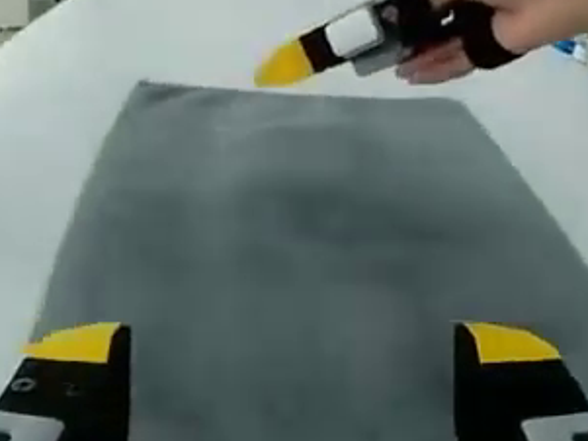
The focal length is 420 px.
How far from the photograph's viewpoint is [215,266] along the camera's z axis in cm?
23.6

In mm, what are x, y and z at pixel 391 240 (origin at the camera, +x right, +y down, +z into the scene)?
(63, 14, 266)

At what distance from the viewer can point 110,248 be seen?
0.233 meters

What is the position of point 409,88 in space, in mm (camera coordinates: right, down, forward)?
(139, -156, 468)

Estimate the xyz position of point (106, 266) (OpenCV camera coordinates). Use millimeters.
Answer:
(-108, 30, 223)

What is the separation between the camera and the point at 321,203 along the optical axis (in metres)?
0.287

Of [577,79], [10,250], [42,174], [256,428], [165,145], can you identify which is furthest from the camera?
[577,79]

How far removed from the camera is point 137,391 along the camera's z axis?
0.173 m

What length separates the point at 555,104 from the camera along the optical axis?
513mm

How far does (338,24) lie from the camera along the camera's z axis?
0.812 ft

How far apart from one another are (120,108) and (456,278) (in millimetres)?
318

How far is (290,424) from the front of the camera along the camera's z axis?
17.4 centimetres

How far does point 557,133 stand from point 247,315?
443 millimetres

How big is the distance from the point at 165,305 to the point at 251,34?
45.4 centimetres

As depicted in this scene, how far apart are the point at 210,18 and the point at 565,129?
0.551 m

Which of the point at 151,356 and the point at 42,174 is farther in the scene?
the point at 42,174

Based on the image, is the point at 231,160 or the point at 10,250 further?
the point at 231,160

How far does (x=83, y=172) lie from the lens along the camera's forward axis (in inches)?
11.10

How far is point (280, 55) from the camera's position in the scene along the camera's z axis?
0.292m

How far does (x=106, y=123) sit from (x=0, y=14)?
3.220m

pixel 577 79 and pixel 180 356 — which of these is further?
pixel 577 79

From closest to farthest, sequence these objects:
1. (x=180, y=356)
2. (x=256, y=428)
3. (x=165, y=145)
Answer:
(x=256, y=428) < (x=180, y=356) < (x=165, y=145)

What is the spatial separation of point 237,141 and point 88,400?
0.279 m
